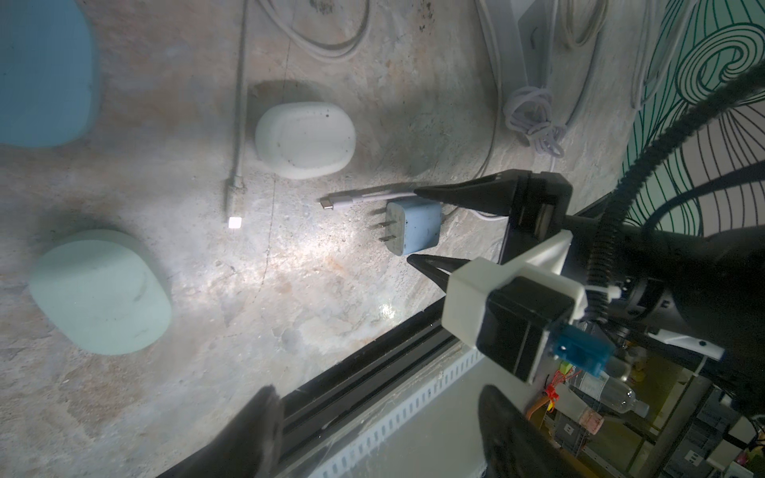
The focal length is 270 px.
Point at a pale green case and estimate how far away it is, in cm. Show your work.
Pixel: (99, 292)
Edge pixels: (66, 238), (134, 351)
Apparent span = √((134 − 66)² + (351 − 238)²) = 132 px
Physical span ≈ 6.4 cm
Depth = focal length × physical span / apparent span = 270 × 6.4 / 132 = 13.1 cm
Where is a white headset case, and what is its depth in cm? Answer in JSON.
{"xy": [305, 140], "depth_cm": 15.7}
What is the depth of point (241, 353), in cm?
20.8
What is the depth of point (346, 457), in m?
0.310
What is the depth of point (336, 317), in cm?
24.7
